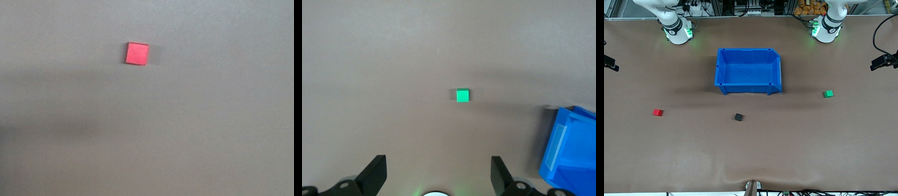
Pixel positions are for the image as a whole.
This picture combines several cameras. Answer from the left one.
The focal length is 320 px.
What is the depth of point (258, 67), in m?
0.571
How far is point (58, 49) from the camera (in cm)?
58.9
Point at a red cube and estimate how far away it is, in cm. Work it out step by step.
Position in the image: (137, 53)
Endpoints: (126, 52), (147, 55)
Size in pixels = √((147 - 126)² + (55 - 52)²) = 21 px
True size ≈ 3.7 cm
Distance from the camera = focal length · true size / size in pixels = 320 · 3.7 / 21 = 56.4 cm
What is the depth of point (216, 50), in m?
0.570
